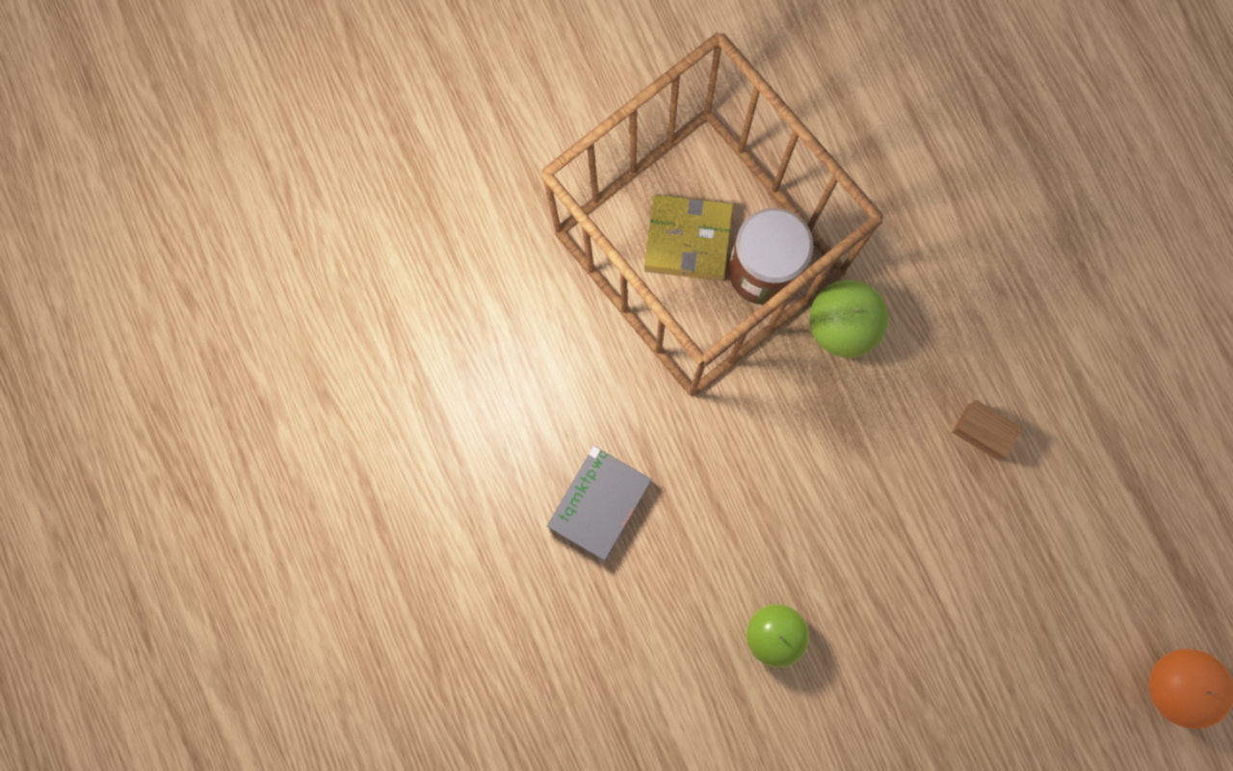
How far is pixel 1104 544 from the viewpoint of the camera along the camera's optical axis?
1249 millimetres

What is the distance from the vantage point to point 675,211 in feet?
4.19

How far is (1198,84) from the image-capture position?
51.87 inches

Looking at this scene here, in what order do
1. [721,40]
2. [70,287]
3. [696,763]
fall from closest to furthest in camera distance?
[721,40] → [696,763] → [70,287]

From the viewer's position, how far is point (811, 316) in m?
1.24

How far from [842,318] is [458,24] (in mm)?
524

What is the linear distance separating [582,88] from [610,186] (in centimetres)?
11.7

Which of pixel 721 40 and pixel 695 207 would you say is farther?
pixel 695 207

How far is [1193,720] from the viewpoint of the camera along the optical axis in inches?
45.97

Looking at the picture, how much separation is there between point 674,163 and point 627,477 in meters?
0.34

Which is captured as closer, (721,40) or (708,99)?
(721,40)

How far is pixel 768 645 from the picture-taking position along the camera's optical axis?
3.894 ft

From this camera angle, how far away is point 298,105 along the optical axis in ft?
4.36

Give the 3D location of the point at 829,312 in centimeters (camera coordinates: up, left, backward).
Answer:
(7.2, -21.0, -122.0)

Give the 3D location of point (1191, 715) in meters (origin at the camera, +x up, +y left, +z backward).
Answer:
(-0.310, -0.540, -1.165)

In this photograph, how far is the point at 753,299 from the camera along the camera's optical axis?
4.161ft

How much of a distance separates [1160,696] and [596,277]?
68.4cm

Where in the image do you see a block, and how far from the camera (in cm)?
[987, 430], 123.5 cm

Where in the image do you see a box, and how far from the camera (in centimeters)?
(599,503), 123.4 centimeters
